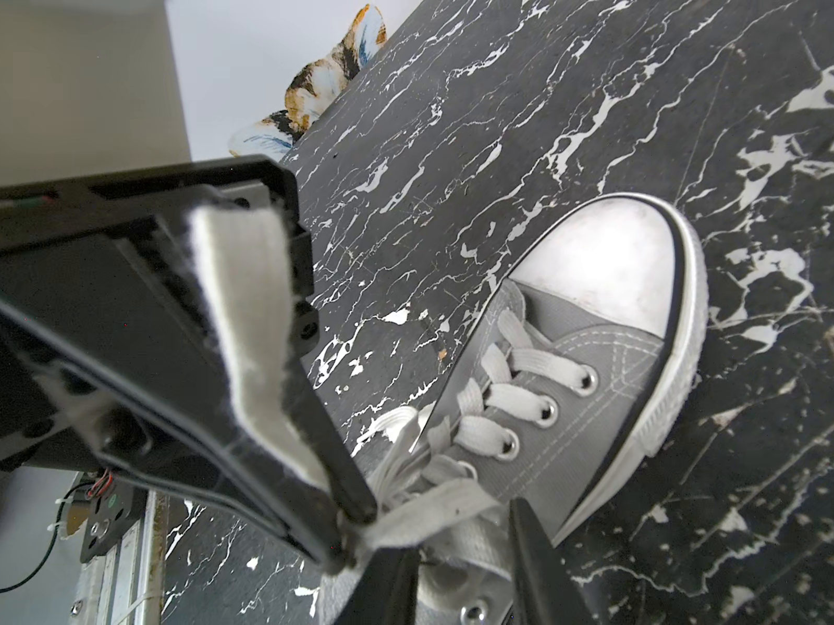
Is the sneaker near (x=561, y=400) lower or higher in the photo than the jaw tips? higher
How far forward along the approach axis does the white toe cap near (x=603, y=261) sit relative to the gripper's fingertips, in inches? 3.3 inches
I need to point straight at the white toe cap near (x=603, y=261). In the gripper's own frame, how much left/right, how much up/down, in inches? 2.1 inches to the right, then 1.6 inches up
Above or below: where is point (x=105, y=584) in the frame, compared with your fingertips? below
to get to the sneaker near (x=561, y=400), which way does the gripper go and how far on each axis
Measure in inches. 1.1 inches to the right, then 0.3 inches up, then 1.5 inches forward
